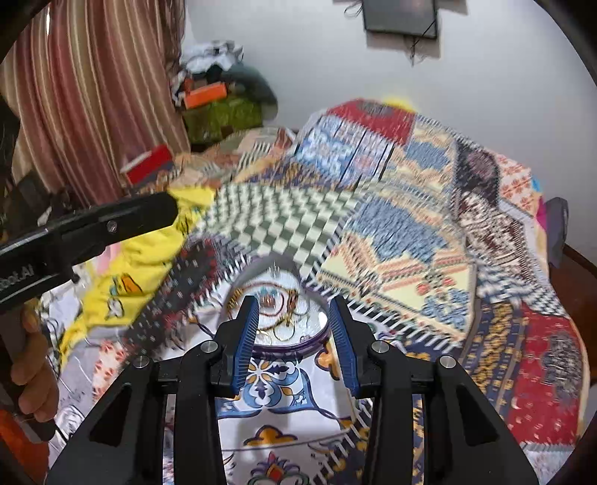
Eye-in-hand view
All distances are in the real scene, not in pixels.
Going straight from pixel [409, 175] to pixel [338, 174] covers 165 millimetres.
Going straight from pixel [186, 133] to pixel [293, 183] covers 1502 millimetres.
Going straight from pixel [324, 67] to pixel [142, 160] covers 1171 millimetres.
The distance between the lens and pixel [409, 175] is 456 millimetres.
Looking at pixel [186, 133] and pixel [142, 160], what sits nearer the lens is pixel [142, 160].
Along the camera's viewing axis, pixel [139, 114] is 1220 millimetres out.
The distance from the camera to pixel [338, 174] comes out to 484 millimetres.
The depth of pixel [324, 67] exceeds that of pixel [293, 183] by 615 millimetres.
